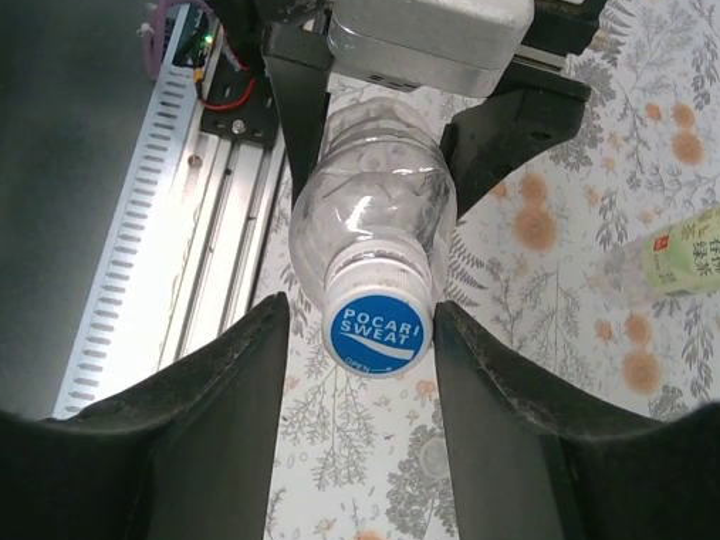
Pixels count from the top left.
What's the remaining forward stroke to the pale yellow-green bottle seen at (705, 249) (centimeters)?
About 18.8 centimeters.
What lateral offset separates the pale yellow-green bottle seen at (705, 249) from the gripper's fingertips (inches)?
10.2 inches to the right.
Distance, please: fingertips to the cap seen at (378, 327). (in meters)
About 0.008 meters.
